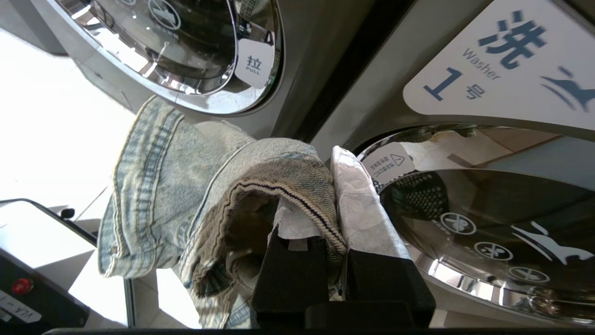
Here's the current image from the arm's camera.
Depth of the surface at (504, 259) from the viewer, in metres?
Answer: 0.501 m.
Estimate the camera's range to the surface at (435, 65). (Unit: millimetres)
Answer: 283 mm.
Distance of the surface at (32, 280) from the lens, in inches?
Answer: 22.3 in.
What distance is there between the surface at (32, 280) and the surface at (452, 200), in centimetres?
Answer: 74.8 cm.
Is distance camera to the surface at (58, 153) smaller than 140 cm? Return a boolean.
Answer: True
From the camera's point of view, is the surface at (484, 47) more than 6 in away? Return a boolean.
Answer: True
